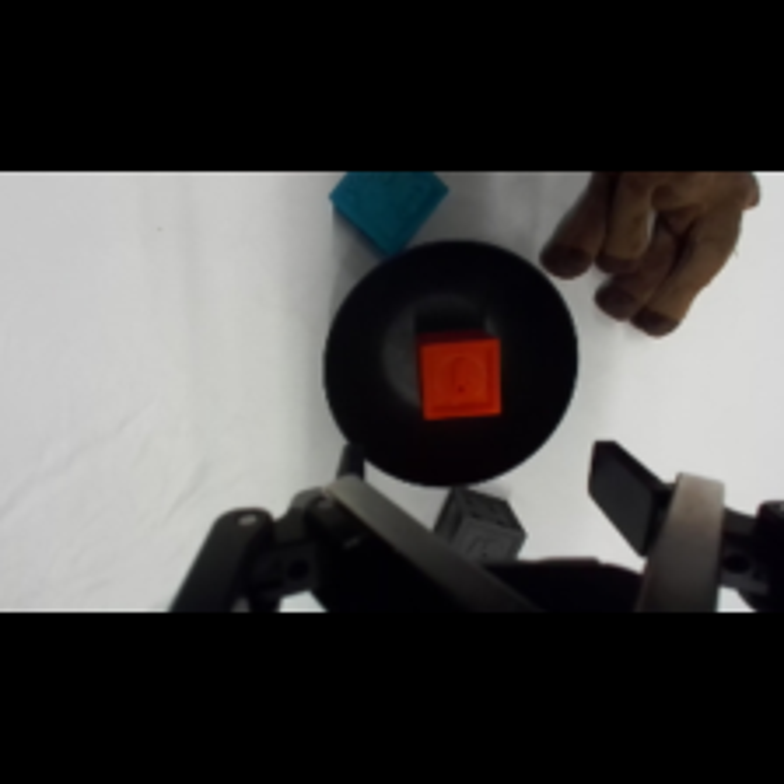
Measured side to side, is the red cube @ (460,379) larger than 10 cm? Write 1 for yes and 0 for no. 0
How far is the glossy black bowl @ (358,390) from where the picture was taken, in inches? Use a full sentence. The distance from the camera to the glossy black bowl @ (358,390) is 13.1 in.
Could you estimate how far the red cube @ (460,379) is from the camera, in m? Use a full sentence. The z-distance from the camera to the red cube @ (460,379) is 0.306 m.
